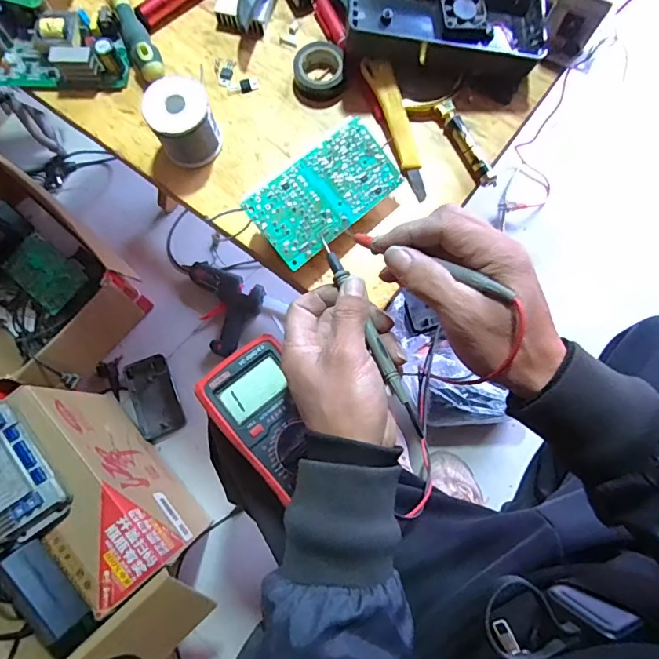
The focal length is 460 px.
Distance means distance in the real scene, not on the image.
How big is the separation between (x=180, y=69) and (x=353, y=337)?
0.321 metres

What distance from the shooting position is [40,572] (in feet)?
1.948

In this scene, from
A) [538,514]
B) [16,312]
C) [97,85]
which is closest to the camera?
[97,85]

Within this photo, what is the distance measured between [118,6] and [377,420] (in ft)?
1.434

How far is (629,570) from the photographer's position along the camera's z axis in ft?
1.245

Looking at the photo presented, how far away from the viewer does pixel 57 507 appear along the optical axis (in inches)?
24.06

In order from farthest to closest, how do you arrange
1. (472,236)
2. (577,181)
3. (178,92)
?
(577,181) → (178,92) → (472,236)

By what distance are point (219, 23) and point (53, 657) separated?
32.14 inches

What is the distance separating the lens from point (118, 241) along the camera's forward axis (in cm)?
96.9

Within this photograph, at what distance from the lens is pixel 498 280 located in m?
0.282

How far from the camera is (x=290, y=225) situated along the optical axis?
14.43 inches

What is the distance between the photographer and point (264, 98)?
1.414 ft

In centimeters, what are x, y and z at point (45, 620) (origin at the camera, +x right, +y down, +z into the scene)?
(-35.1, 36.1, 57.6)

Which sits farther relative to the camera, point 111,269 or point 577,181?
point 577,181

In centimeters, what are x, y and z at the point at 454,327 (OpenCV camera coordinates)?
(7.8, -0.1, 28.8)

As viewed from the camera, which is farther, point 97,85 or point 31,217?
point 31,217

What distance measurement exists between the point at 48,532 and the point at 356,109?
0.642m

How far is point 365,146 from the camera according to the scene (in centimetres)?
38.3

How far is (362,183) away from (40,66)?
12.91 inches

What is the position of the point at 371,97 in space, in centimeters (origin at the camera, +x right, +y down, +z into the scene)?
(3.8, -21.1, 42.3)

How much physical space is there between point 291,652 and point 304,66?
1.507 ft

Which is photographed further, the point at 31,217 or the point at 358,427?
the point at 31,217

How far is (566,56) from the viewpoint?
0.424m
